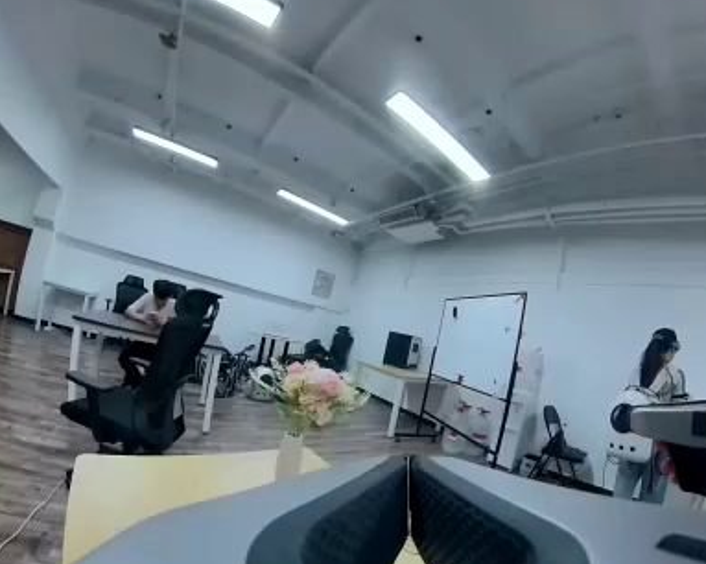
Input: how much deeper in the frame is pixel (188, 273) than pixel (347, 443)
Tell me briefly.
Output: Taking pixel (347, 443) as the reference, pixel (188, 273) is farther away by 2.11 meters.
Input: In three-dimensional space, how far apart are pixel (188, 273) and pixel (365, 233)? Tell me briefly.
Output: distance from pixel (188, 273) to pixel (365, 233) is roughly 3.51 meters
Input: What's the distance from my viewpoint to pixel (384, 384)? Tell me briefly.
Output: Pixel (384, 384) sits 4.71 meters from the camera.
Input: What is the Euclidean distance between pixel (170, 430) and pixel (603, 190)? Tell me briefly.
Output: The estimated distance from pixel (603, 190) to pixel (170, 430) is 4.58 meters.
